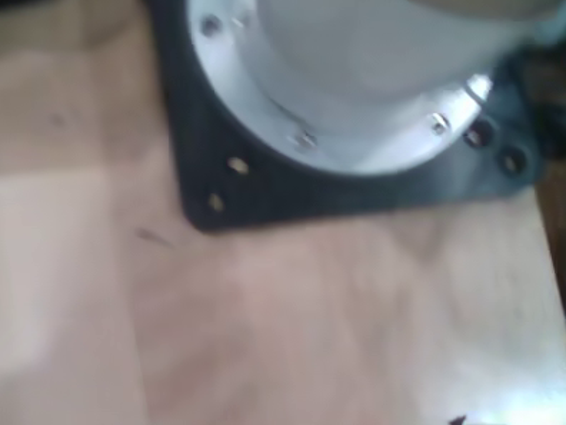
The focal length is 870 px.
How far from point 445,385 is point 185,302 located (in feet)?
0.343

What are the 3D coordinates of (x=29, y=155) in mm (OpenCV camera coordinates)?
(-92, -21, 310)

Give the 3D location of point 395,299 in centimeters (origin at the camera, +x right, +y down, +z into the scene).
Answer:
(4.3, 3.3, 33.9)

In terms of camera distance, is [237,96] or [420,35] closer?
[420,35]

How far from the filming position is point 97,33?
0.325 meters

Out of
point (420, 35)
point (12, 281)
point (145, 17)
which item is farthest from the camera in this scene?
point (145, 17)

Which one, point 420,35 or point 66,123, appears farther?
point 66,123

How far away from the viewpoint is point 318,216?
0.331 meters

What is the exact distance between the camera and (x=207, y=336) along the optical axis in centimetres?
31.7

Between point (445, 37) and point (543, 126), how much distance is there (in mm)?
134

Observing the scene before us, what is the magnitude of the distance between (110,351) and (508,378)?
153 mm

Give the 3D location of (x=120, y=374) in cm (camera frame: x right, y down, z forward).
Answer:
(-5.7, 5.7, 30.6)

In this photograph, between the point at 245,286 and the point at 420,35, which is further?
the point at 245,286

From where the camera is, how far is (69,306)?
305mm

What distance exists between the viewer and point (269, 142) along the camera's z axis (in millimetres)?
320

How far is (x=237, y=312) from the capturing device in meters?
0.321

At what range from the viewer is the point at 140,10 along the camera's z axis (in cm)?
33.2

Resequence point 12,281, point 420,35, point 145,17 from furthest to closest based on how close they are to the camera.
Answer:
point 145,17 > point 12,281 > point 420,35

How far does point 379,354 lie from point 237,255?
2.57 inches

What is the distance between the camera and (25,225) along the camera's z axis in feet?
1.003

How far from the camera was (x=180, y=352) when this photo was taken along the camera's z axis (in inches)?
12.33

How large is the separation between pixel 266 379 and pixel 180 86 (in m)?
0.113

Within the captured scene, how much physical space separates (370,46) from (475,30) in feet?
0.108
